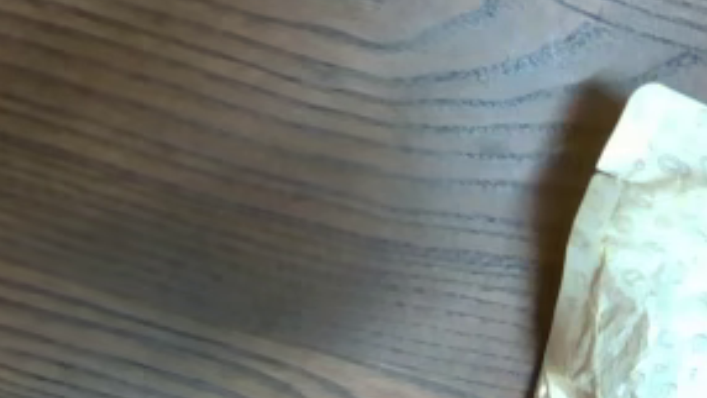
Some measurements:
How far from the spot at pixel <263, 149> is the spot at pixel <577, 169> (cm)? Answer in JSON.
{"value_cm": 9.6}
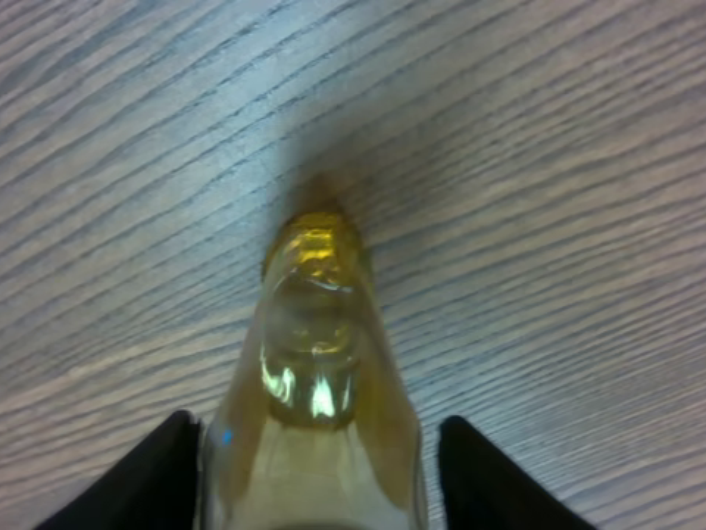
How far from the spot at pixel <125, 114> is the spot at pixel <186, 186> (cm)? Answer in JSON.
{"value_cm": 3.5}
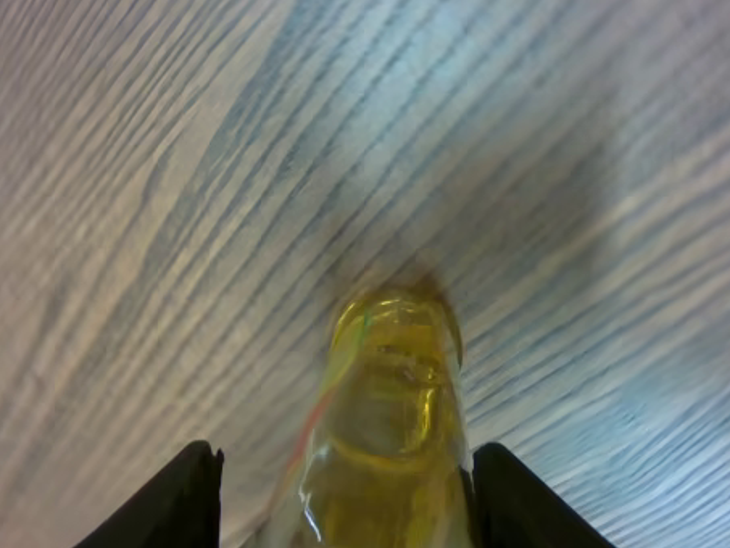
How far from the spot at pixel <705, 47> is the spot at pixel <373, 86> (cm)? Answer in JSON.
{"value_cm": 9.9}
